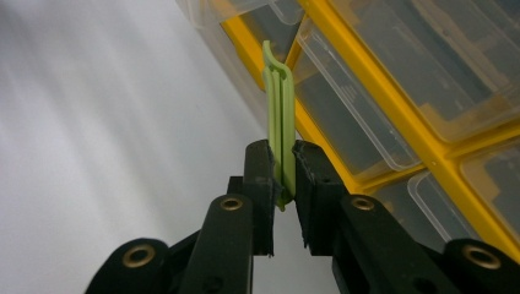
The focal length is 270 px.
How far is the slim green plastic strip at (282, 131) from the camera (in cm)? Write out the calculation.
Actual size ≈ 4.7 cm
Endpoints: (276, 59), (288, 201)
Size in the image = √((288 - 276)² + (201 - 59)²) = 143 px
Distance = focal length · actual size / size in the image = 270 · 4.7 / 143 = 8.9 cm
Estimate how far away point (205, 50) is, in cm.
28.2
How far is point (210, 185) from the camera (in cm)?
23.5
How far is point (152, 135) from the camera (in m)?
0.242
